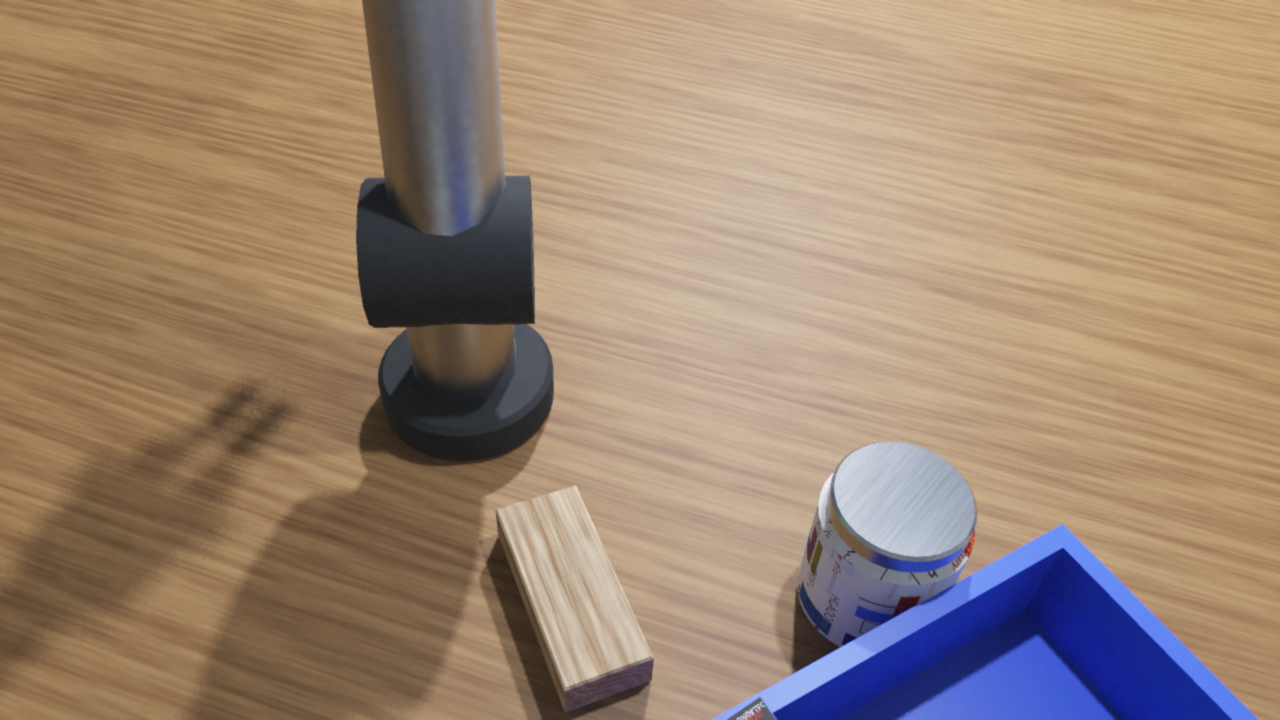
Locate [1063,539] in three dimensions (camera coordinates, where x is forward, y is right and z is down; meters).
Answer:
(0.603, 0.248, 0.105)

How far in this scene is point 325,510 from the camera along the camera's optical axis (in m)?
0.69

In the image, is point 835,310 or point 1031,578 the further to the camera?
point 835,310

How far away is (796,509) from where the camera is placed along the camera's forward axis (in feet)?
2.30

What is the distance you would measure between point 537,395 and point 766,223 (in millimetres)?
304

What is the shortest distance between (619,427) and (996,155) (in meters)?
0.50

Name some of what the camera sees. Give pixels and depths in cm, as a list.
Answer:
- block (573, 599): 61.3 cm

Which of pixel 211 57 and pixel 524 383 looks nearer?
pixel 524 383

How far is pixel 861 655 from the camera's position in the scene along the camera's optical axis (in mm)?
547

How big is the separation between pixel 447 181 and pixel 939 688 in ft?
1.36

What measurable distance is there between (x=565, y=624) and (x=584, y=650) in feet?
0.07

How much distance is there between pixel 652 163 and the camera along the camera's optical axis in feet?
3.17

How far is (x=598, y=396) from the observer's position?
764 mm

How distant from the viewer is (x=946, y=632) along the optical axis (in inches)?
23.31

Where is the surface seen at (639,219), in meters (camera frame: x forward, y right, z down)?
(0.908, 0.000, -0.124)

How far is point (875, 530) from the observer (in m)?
0.56

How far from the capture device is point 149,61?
1050mm

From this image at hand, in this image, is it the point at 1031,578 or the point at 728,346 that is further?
the point at 728,346
